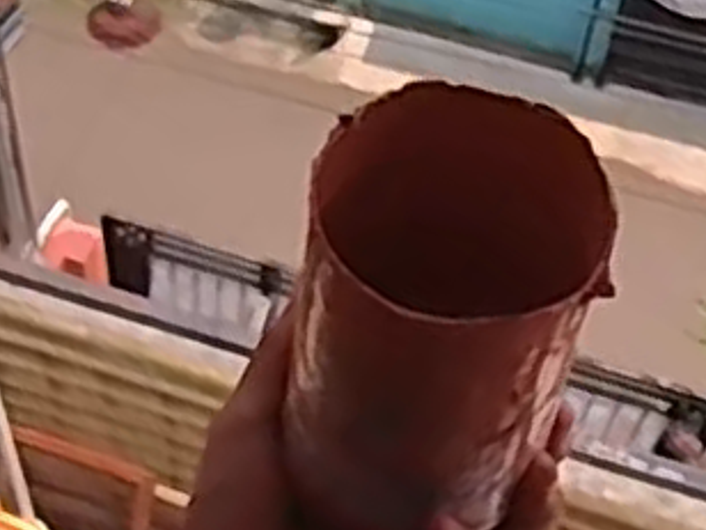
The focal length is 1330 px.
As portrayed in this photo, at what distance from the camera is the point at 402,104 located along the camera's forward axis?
15.17 inches

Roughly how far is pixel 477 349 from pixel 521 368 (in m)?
0.023

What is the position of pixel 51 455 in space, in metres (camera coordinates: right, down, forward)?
(-0.581, 0.367, 2.548)

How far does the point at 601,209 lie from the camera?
0.368 m

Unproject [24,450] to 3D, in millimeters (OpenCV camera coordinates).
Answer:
(-633, 358, 2542)

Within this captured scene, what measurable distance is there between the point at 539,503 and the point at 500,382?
85 millimetres

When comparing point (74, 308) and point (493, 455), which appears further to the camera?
point (74, 308)

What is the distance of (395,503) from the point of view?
408 millimetres

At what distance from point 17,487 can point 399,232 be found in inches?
93.33

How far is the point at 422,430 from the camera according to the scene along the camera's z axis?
0.380m

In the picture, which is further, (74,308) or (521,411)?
(74,308)

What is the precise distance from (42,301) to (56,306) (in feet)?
0.112

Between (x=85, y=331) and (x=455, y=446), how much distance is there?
2020 mm

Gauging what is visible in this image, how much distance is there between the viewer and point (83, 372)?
94.71 inches

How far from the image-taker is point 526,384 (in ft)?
1.209

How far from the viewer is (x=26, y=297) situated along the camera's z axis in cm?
223.8

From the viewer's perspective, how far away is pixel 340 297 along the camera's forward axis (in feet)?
1.180

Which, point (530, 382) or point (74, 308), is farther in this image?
point (74, 308)

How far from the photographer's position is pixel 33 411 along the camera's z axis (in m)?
2.457

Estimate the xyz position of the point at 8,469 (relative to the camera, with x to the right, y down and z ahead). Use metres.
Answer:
(-0.674, 0.399, 2.579)

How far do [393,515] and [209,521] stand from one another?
6.4cm
